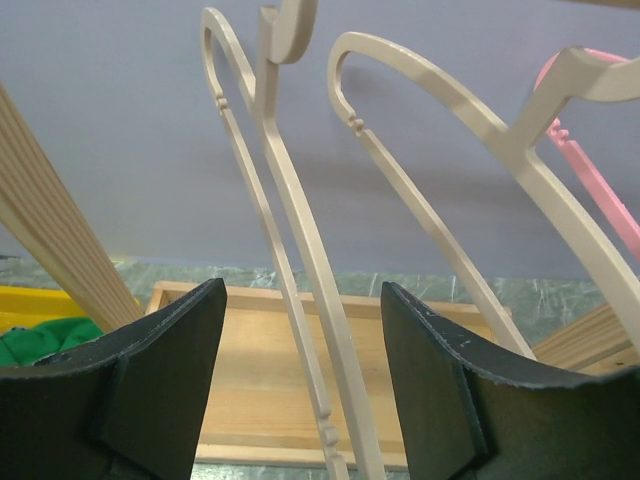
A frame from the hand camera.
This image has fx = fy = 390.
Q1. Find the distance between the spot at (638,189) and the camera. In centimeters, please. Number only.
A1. 55.6

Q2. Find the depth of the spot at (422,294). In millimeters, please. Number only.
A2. 699

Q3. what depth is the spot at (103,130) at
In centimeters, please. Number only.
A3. 46.5

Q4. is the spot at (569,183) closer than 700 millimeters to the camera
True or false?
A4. true

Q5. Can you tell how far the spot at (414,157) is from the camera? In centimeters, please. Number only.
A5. 50.4

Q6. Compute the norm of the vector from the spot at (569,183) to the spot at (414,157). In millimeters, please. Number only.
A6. 232

